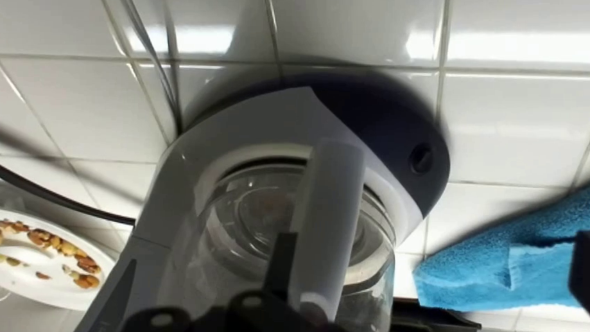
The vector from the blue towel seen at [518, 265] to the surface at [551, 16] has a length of 22 cm.
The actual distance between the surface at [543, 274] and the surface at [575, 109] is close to 18 cm.
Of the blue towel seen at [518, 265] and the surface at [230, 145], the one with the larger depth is the blue towel seen at [518, 265].
